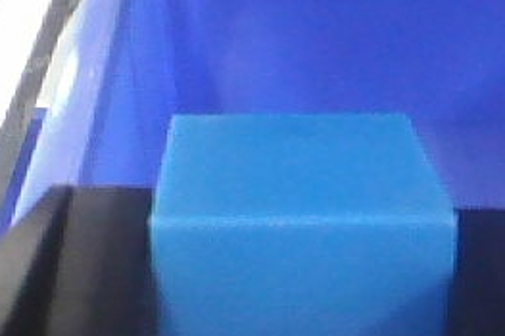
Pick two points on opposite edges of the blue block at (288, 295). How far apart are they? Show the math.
Actual size ≈ 3.2 cm
Endpoints: (160, 295), (444, 295)
Apparent size = 444 - 160 = 284 px
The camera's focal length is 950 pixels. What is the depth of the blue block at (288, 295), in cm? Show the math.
Distance = focal length × actual size / apparent size = 950 × 3.2 / 284 = 10.7 cm
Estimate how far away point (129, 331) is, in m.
0.093
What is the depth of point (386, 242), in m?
0.104
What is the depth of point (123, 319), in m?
0.094
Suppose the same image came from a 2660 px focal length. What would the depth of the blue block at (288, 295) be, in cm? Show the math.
Distance = focal length × actual size / apparent size = 2660 × 3.2 / 284 = 30.0 cm
